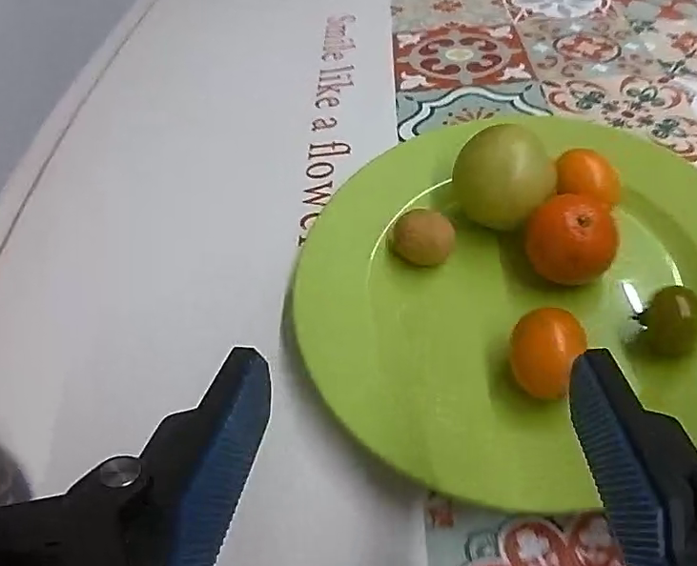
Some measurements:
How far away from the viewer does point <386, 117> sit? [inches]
Somewhere near 14.6 in.
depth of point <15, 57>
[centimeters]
Looks like 100.3 cm.
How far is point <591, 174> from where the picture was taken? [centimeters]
Somewhere near 26.0 cm.
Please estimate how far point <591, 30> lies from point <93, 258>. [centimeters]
Somewhere around 40.5 cm.
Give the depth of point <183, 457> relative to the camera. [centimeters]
Around 9.1 cm.
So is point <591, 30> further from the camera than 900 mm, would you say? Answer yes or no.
no
